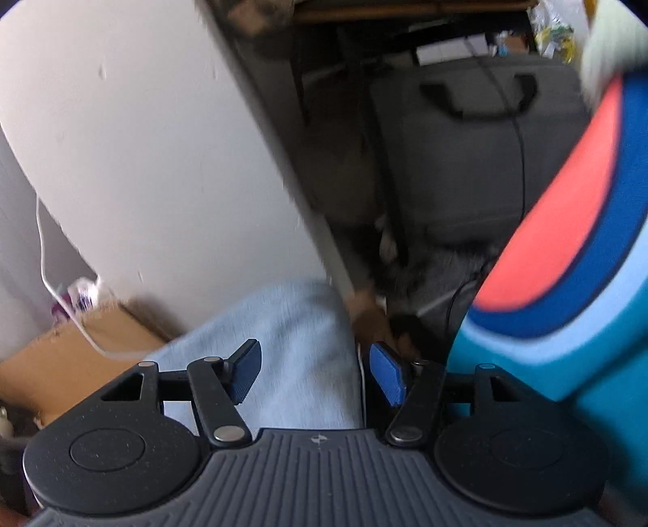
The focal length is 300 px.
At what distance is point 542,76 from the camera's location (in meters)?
0.27

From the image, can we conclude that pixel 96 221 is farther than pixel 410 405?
Yes

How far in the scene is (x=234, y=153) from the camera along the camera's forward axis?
0.701 feet

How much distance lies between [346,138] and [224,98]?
0.36 metres

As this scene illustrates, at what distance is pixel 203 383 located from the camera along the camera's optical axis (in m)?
0.07

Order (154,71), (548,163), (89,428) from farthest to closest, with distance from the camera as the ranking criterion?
(548,163) → (154,71) → (89,428)

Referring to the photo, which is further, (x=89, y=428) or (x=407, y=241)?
(x=407, y=241)

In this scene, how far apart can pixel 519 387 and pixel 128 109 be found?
11.09 inches

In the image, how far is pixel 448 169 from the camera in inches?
15.27

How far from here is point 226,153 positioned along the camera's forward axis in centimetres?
21.2

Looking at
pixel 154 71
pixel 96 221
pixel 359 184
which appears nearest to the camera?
pixel 154 71

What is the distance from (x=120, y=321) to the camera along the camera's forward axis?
0.27m

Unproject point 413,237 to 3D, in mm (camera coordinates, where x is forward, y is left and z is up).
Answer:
(467, -146, 61)

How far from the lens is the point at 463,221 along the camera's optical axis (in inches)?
16.88

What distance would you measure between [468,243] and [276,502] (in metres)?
0.48

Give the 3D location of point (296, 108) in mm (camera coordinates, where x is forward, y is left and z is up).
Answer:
(648, 63, 405)

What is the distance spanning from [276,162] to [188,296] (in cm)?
16.3

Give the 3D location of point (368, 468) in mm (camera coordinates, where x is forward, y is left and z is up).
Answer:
(49, -9, -37)

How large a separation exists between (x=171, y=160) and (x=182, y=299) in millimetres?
146

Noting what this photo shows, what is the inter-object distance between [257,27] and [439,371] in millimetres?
300

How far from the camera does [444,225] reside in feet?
1.45

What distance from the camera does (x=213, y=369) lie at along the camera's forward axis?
87mm

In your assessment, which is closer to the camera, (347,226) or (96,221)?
(96,221)
